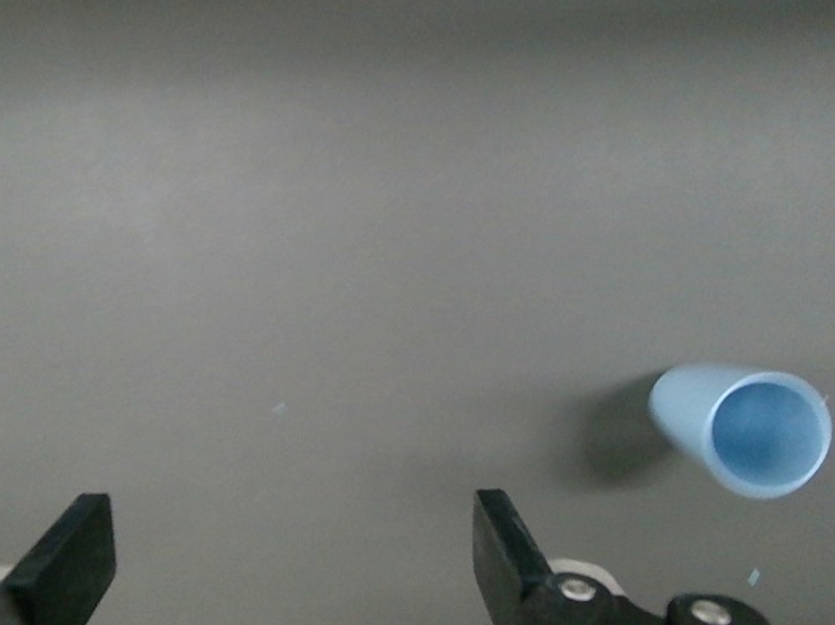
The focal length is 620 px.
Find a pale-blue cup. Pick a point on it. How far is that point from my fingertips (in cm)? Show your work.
Where the fingertips would meet: at (295, 530), depth ≈ 16.4 cm
Pale-blue cup: at (751, 425), depth ≈ 45.6 cm
Ahead = object depth − fingertip depth = 45.6 − 16.4 = 29.2 cm
Right of the fingertips ≈ 32.2 cm
Down from the fingertips ≈ 3.3 cm
Total distance = √(ahead² + right² + down²) = √(29.2² + 32.2² + 3.3²) = 43.6 cm
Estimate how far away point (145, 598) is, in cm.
52.3
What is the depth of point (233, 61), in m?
0.494
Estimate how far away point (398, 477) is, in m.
0.508
